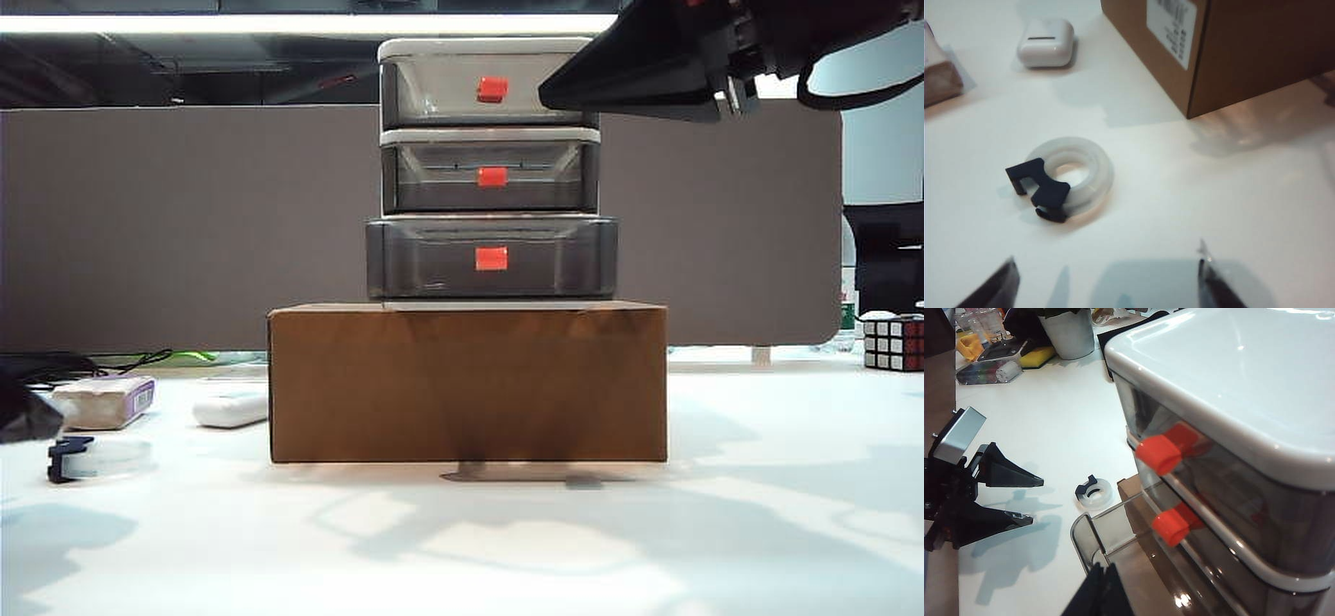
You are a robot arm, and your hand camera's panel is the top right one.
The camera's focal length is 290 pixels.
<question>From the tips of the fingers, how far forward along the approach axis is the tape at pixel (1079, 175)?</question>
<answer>Approx. 3.4 in</answer>
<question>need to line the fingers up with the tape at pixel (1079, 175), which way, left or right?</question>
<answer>Left</answer>
